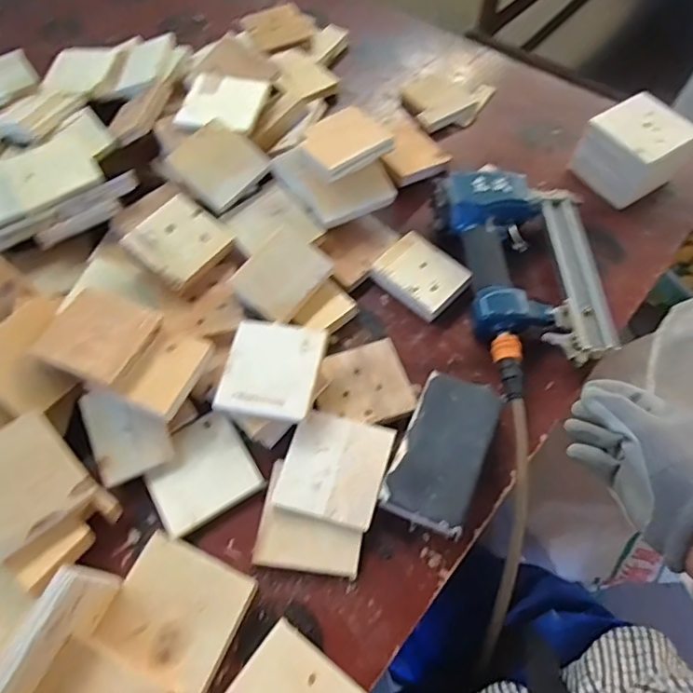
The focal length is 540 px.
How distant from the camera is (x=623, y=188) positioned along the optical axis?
0.65m

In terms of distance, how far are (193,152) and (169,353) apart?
249 mm

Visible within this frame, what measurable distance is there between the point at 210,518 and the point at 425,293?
0.31 m

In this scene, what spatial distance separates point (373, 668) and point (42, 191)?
587 mm

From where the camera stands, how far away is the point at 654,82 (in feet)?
6.74

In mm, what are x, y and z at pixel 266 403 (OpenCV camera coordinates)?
(-74, 53, 499)

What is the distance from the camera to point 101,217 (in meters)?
0.59

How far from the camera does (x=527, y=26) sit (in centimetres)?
210.5

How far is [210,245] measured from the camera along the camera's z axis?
1.909 feet

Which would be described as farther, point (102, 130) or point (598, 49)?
point (598, 49)

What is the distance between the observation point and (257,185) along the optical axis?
0.63 m

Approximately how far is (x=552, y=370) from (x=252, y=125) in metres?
0.44

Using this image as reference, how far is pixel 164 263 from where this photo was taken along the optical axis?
0.56 m

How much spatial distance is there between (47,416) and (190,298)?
179 millimetres

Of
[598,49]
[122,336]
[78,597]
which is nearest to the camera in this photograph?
[78,597]

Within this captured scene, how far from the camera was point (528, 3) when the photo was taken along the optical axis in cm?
156.4

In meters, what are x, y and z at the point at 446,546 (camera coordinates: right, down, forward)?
(0.088, 0.176, 0.474)

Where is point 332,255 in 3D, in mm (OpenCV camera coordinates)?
(-15, -102, 606)

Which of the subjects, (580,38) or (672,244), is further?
(580,38)

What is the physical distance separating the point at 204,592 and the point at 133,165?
497 millimetres

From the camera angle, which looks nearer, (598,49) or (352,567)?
(352,567)

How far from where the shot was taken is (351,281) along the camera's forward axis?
595mm

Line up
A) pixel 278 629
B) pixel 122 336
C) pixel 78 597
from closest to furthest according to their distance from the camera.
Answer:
pixel 78 597 < pixel 278 629 < pixel 122 336
